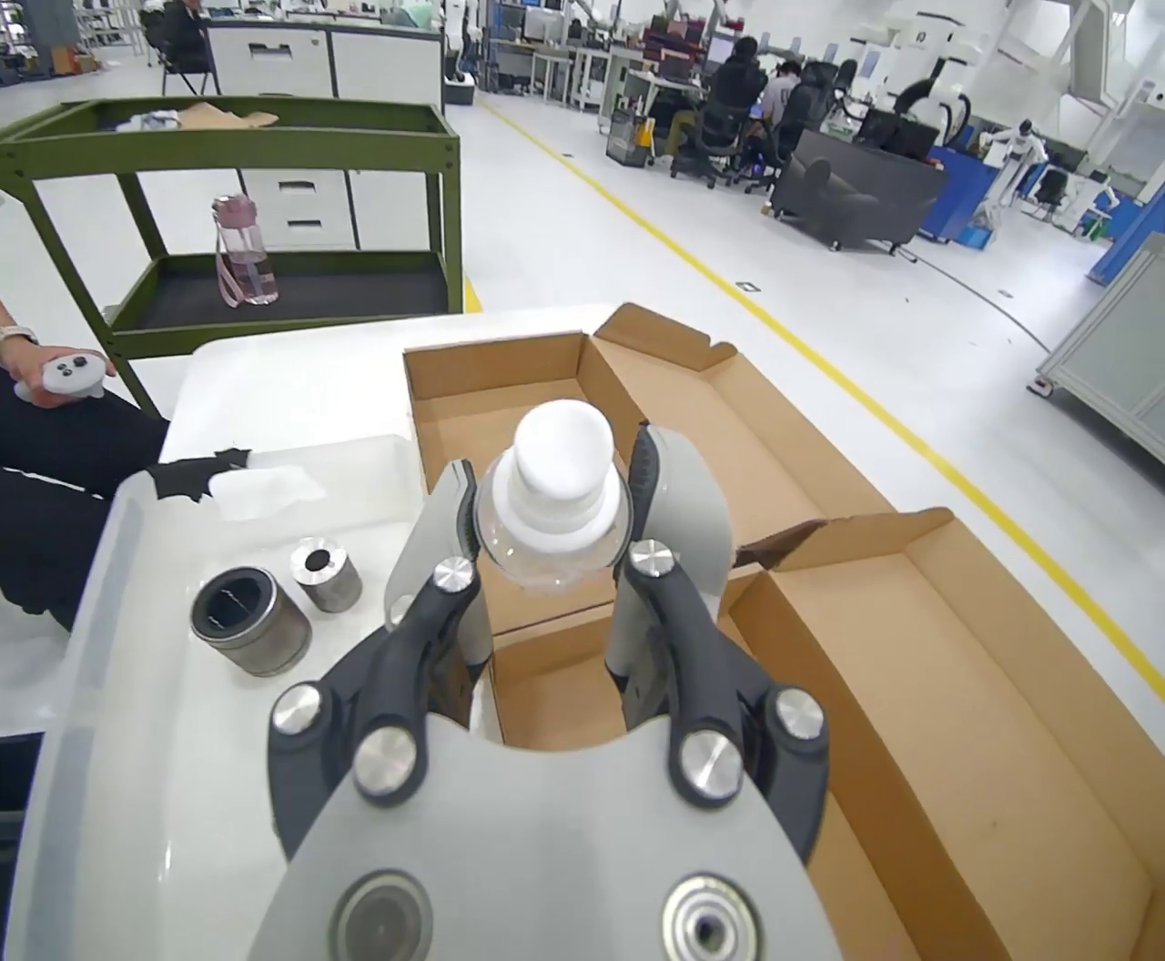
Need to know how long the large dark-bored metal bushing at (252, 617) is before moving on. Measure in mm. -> Around 81mm long.
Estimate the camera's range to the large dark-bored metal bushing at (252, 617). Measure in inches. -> Estimated at 10.2in.
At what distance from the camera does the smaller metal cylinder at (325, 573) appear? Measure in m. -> 0.304m or so.
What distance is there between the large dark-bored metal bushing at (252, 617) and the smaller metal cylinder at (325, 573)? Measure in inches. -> Roughly 2.0in in a straight line.
